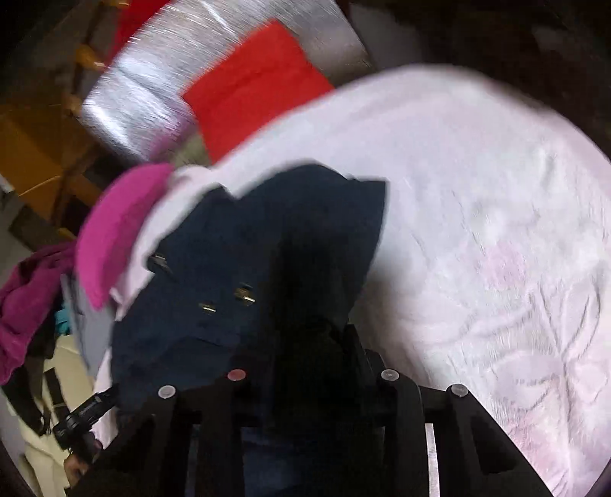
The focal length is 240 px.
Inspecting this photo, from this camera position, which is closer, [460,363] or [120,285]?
[460,363]

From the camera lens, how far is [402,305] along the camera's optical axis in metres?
0.146

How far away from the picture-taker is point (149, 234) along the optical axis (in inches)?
17.25

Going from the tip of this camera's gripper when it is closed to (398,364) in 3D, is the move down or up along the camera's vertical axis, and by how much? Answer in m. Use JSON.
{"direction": "down", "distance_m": 0.022}

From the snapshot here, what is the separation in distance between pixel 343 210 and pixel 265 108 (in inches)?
18.73

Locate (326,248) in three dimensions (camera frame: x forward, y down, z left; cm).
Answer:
(14.7, -1.3, -1.0)

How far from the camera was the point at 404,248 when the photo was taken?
0.162 meters

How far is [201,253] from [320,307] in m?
0.183

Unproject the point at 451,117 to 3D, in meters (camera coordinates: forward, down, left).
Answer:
(0.188, -0.171, -0.160)

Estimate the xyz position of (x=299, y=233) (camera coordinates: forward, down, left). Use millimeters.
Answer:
(164, -25, 7)

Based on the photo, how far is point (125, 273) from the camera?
47.9cm

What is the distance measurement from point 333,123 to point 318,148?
0.068 m

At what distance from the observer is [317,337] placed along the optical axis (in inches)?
4.35

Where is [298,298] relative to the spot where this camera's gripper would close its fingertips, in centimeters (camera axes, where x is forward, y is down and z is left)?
(0.4, -2.0, 0.8)

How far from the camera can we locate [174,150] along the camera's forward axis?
71.4cm

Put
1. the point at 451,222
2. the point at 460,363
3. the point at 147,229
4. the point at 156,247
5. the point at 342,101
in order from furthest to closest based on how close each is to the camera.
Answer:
1. the point at 147,229
2. the point at 342,101
3. the point at 156,247
4. the point at 451,222
5. the point at 460,363

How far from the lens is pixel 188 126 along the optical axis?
650mm

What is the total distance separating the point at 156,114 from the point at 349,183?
85.2 centimetres

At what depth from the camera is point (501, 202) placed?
13.3 cm

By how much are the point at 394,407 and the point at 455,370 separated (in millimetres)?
76

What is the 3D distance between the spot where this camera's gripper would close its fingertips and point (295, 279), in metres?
0.035

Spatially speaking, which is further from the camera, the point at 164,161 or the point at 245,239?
the point at 164,161

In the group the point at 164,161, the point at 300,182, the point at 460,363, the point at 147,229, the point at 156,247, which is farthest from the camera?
the point at 164,161

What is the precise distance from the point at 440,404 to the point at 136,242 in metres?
0.612

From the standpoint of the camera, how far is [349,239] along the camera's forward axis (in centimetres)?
15.1

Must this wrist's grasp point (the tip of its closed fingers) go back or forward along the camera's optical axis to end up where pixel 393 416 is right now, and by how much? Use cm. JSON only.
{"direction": "back", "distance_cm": 6.9}

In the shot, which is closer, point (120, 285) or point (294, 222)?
point (294, 222)
